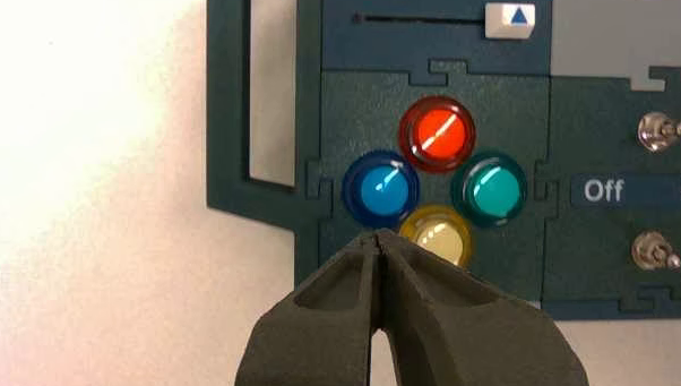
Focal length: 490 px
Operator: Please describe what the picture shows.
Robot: The picture shows a dark gripper above a dark control panel with red, blue, green and yellow round buttons, a slider, metal toggle switches and a label reading "Off", all resting on a pale surface.
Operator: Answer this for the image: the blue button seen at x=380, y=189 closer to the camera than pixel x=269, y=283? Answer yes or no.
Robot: yes
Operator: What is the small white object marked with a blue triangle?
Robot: It is the handle of a slider control.
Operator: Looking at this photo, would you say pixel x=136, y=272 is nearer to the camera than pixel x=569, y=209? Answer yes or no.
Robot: no
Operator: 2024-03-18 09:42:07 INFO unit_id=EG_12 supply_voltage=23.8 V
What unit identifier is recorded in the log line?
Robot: The recorded unit identifier is EG_12.
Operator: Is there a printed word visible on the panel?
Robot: Yes, a printed word is visible on the panel.
